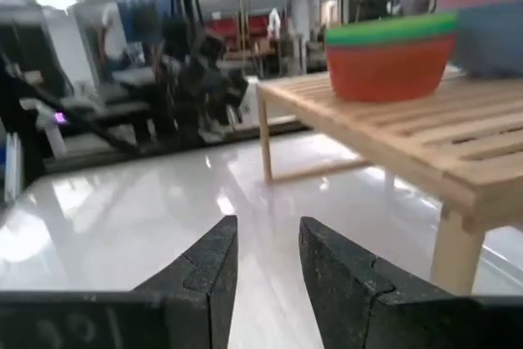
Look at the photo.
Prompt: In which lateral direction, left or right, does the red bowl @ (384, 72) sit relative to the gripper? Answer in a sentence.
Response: The side of the gripper that the red bowl @ (384, 72) is on is the right.

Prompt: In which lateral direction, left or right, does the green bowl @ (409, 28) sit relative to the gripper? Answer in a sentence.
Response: The side of the gripper that the green bowl @ (409, 28) is on is the right.

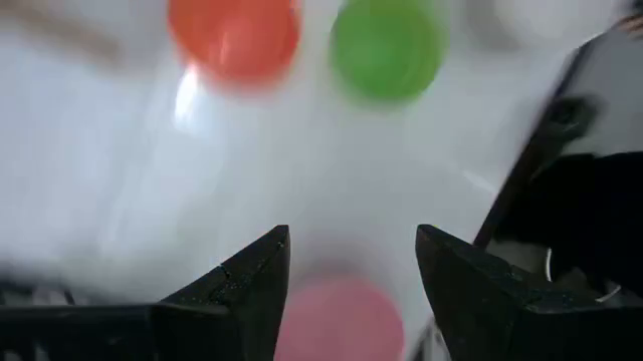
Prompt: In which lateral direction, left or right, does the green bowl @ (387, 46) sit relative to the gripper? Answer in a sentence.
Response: The side of the gripper that the green bowl is on is the right.

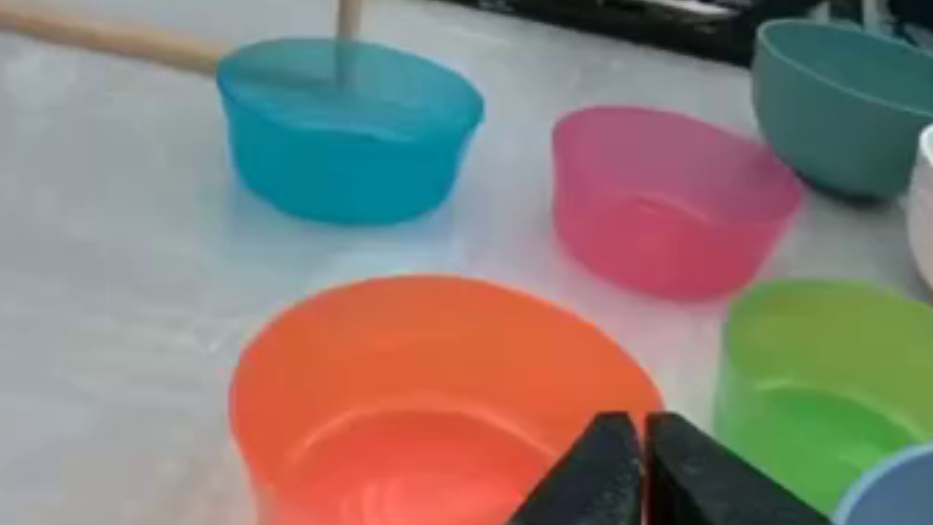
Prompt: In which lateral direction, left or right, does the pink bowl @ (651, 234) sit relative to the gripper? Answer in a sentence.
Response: The side of the gripper that the pink bowl @ (651, 234) is on is the right.

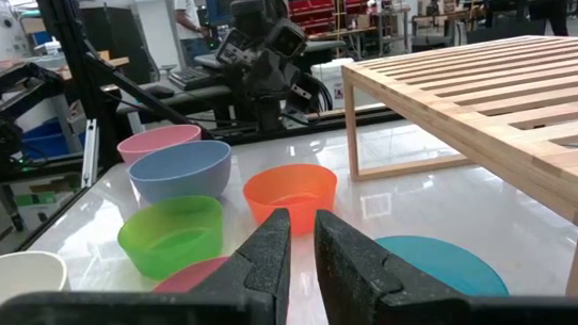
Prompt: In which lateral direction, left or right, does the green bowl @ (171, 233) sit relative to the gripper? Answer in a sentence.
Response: The side of the gripper that the green bowl is on is the left.

